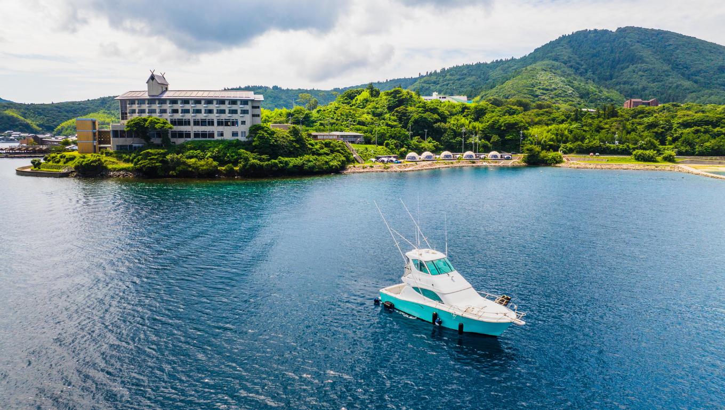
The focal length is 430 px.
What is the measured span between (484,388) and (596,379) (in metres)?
8.33

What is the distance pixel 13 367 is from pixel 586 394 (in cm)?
4105

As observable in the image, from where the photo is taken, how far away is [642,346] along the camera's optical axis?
114 ft

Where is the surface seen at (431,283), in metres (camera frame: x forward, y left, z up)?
(40.31, -6.47, -7.32)

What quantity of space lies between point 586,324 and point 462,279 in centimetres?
1124

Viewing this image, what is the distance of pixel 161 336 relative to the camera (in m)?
35.8

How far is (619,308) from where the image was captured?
1626 inches

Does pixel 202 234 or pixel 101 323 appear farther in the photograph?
pixel 202 234

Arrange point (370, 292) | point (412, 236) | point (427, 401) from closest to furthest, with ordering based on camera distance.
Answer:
point (427, 401)
point (370, 292)
point (412, 236)

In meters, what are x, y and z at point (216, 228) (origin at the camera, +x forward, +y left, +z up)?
(67.00, 22.72, -3.70)

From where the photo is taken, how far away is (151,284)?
151 ft

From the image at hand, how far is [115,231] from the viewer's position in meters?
64.8

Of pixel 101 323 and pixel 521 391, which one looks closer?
pixel 521 391

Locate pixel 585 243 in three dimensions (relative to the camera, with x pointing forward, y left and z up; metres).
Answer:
(61.44, -31.88, -5.52)

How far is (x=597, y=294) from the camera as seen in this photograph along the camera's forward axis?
4438 centimetres

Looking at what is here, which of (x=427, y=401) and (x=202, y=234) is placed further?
(x=202, y=234)

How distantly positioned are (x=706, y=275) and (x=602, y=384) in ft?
101

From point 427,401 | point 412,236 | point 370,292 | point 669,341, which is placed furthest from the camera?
point 412,236

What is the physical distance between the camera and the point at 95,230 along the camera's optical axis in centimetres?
6569

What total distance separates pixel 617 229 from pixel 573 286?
3018 centimetres

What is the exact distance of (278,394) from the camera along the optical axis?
28.8m

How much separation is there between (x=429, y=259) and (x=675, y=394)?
20578 millimetres

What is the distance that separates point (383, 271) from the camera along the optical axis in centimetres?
5003
